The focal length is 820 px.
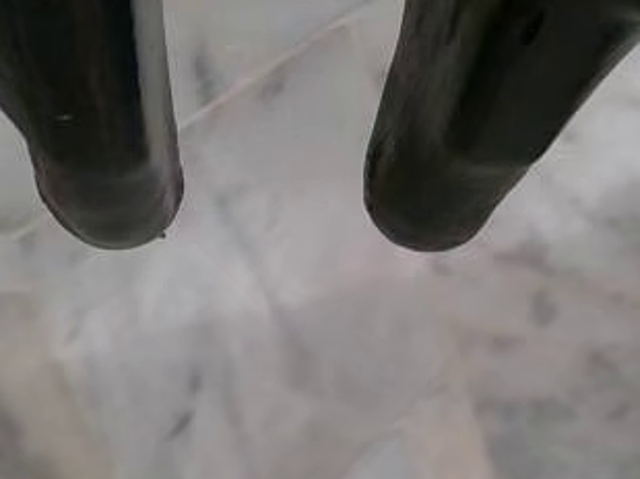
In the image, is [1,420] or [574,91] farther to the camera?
[1,420]

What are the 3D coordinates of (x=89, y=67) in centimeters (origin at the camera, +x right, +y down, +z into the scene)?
(-1.8, -1.3, 6.3)

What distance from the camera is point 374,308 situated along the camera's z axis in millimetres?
695

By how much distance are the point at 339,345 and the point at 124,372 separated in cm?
18.2

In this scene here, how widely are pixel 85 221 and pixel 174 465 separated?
0.643 m

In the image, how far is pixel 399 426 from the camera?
712mm

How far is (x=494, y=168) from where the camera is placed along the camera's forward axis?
79 mm

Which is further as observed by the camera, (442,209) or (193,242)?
(193,242)

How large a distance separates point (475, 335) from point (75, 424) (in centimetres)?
34.9

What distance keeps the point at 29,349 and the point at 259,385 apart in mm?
194

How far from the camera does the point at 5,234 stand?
25.61 inches

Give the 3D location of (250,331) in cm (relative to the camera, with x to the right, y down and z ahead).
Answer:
(-5.9, 7.8, 68.6)

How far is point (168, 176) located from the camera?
93 millimetres

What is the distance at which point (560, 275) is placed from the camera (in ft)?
2.334

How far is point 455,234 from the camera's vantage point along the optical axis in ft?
0.336

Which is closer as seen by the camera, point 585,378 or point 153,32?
point 153,32

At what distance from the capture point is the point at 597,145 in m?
0.697

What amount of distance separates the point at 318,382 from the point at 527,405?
0.186 m

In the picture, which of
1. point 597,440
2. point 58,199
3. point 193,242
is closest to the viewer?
point 58,199

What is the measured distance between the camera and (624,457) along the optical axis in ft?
2.479

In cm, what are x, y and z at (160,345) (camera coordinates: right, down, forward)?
(-13.4, 9.0, 67.8)

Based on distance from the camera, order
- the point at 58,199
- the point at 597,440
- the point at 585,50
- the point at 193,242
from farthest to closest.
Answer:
1. the point at 597,440
2. the point at 193,242
3. the point at 58,199
4. the point at 585,50

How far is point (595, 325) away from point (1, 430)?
518 mm
